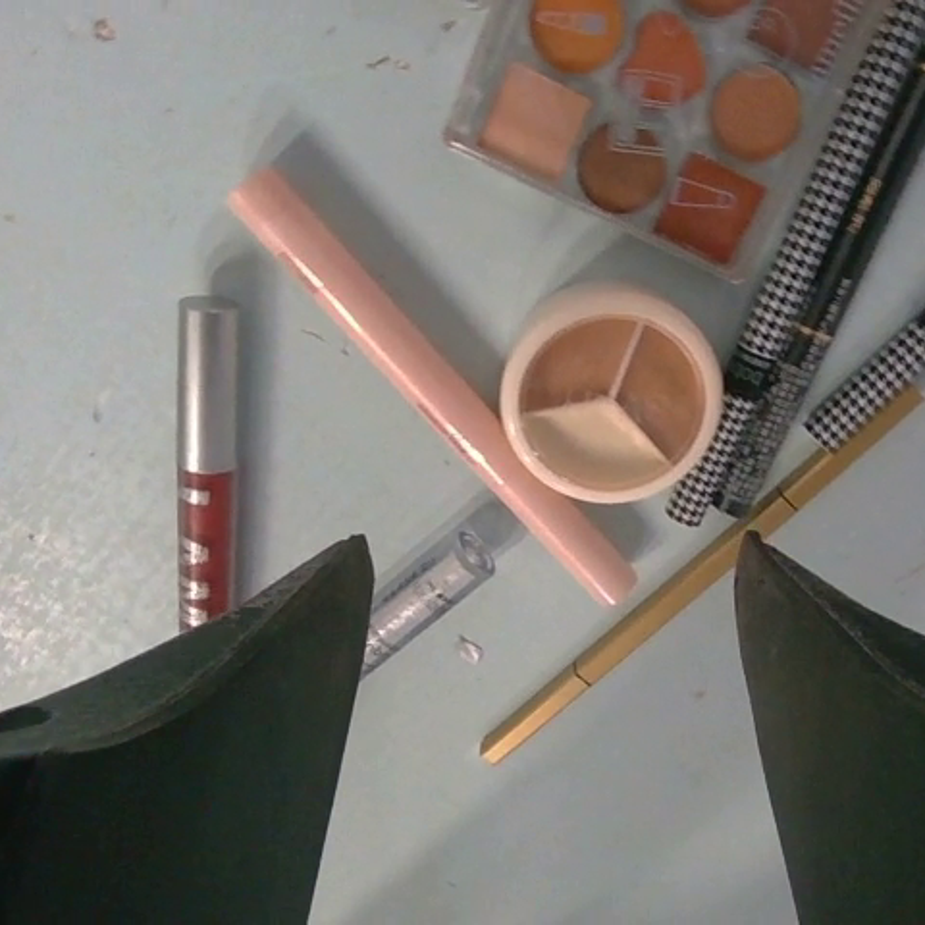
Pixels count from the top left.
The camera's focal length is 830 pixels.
**If you tore the picture into two strips with a vertical tear separating the round compact at pixel [609, 384] from the pale pink tube at pixel [270, 207], which strip would the pale pink tube at pixel [270, 207] be on, the right or left strip? Answer in JSON.**
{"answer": "left"}

**From the camera's view, which of left or right makes the statement 'the pale pink tube at pixel [270, 207] lies to the ___ of the round compact at pixel [609, 384]' untrue? Answer in JSON.**
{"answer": "right"}

**If you crop this photo from the bottom edge upward, is the round compact at pixel [609, 384] the last of the two to be cut away, compared with the pale pink tube at pixel [270, 207]? Answer in JSON.**
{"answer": "no"}

**Does a band rising from the image's bottom edge touch the pale pink tube at pixel [270, 207] before it touches the round compact at pixel [609, 384]? Answer in JSON.**
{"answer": "no"}

